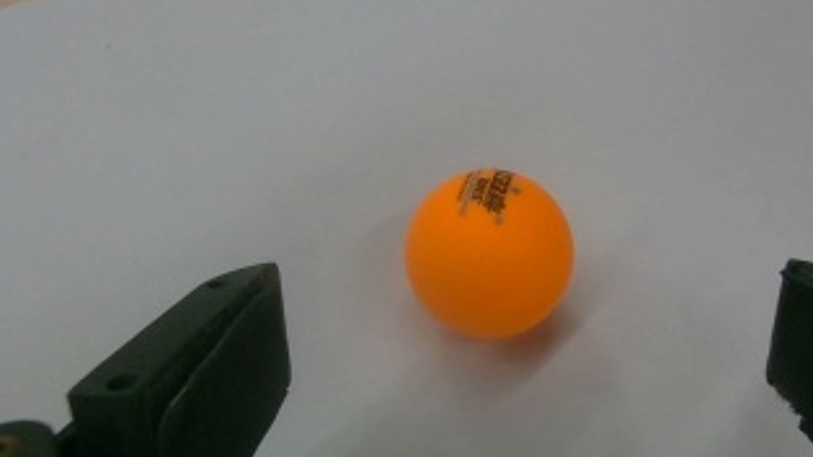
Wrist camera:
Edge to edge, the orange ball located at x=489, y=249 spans 37mm.
